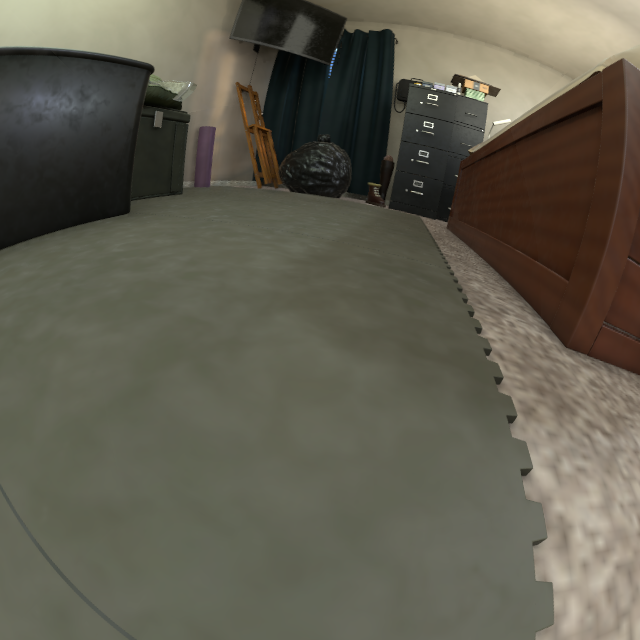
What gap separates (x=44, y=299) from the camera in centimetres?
20.4

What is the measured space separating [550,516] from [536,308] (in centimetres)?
44.7

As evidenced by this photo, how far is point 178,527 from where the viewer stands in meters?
0.081

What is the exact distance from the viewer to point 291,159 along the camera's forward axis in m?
2.216

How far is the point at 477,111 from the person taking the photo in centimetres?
187.7

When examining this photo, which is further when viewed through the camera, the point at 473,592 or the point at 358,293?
the point at 358,293

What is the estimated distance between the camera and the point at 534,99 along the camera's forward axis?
72.52 inches

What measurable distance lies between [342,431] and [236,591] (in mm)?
97

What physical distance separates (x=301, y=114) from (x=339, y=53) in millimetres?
904

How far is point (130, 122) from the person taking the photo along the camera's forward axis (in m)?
0.542

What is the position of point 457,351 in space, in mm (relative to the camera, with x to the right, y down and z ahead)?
(127, 29, 237)

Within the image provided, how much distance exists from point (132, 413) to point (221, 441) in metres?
0.055

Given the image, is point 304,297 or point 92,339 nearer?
point 92,339

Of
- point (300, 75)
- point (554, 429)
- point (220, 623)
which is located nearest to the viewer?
point (220, 623)

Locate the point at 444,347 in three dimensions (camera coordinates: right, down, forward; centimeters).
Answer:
(11.4, 2.5, 24.1)

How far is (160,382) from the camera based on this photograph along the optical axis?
0.151 meters

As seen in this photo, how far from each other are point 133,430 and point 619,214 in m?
0.543

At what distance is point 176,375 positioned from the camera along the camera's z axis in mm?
160

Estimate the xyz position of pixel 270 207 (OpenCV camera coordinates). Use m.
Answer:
(-0.189, -0.430, 1.009)

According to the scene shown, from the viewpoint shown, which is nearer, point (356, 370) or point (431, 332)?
point (356, 370)

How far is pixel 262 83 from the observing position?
2439 millimetres

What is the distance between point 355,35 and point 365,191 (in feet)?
6.580

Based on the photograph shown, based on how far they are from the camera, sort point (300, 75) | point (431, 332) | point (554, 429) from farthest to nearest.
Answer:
point (300, 75) → point (431, 332) → point (554, 429)
